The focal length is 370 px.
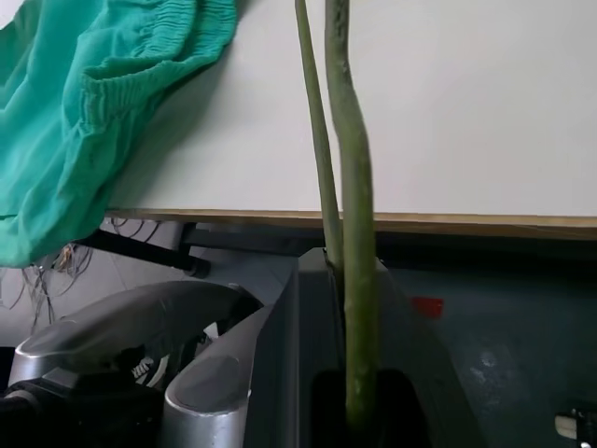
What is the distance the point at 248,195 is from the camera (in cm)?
18.8

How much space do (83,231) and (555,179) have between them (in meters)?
0.24

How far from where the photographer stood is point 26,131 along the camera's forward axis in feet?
0.98

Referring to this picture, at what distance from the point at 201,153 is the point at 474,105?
0.14 m

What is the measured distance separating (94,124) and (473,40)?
0.18 metres

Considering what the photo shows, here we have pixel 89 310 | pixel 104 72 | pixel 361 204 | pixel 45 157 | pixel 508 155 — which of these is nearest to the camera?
pixel 361 204

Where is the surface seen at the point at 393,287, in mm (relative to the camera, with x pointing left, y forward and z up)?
(-20, 72, -13)

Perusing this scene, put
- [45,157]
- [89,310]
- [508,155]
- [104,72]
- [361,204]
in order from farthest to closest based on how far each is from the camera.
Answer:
[89,310] → [45,157] → [104,72] → [508,155] → [361,204]

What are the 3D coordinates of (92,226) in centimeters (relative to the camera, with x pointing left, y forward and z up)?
(12.3, 22.4, -0.1)

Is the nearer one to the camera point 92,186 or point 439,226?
point 439,226

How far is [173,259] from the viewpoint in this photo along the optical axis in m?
1.04

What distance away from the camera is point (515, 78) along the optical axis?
0.14m

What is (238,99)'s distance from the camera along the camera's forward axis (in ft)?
0.67

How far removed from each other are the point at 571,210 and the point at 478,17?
0.09m

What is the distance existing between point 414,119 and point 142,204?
160 mm

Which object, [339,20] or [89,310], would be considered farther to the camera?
[89,310]

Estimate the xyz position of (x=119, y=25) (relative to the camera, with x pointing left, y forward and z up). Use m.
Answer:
(0.109, 0.228, 0.124)

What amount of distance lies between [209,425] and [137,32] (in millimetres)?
269

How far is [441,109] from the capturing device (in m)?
0.15

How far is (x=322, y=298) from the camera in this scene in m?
0.07

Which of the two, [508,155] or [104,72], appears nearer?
[508,155]

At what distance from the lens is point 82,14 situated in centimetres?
27.0

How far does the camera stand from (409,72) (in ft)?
0.52
